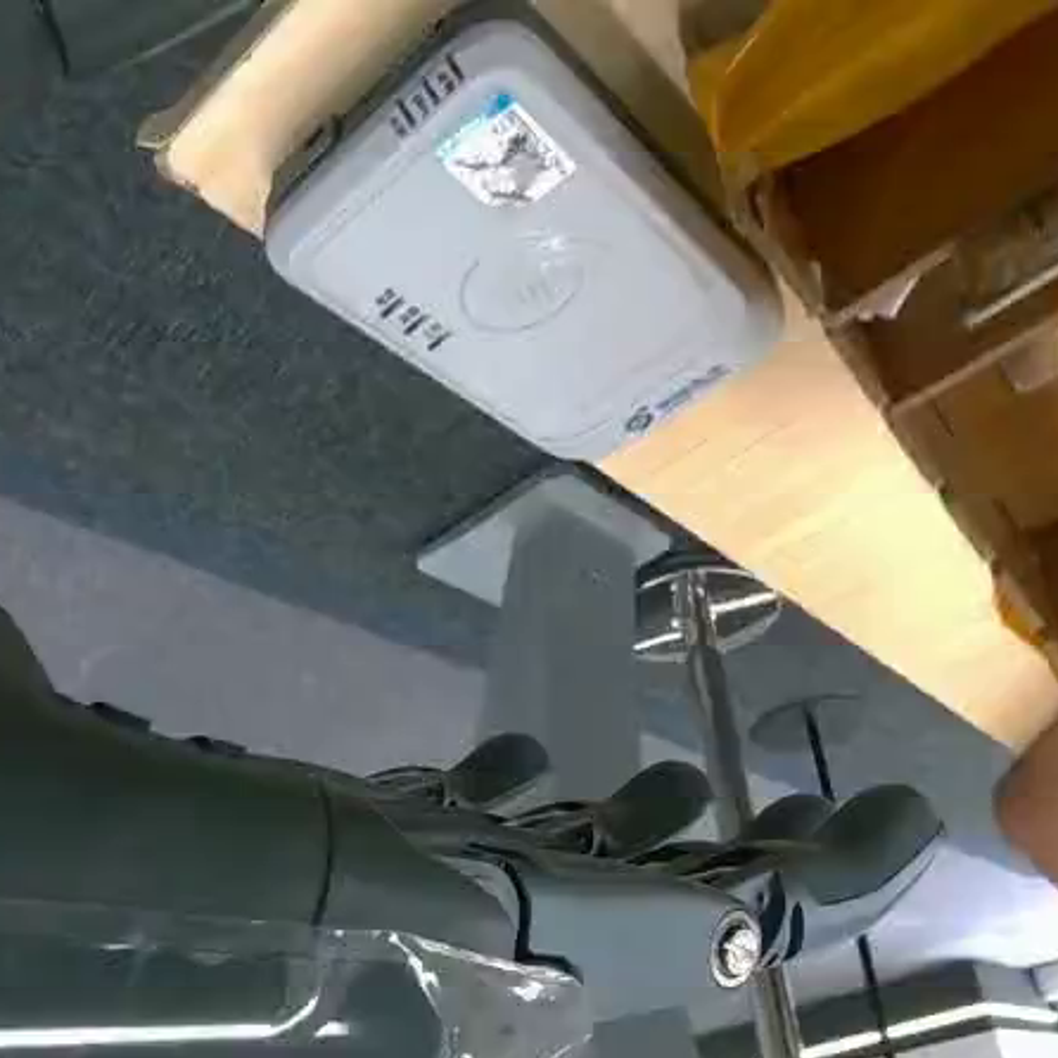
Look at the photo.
Question: I'm wondering whether the QR sticker is less wide than 2 inches.
Answer: Yep.

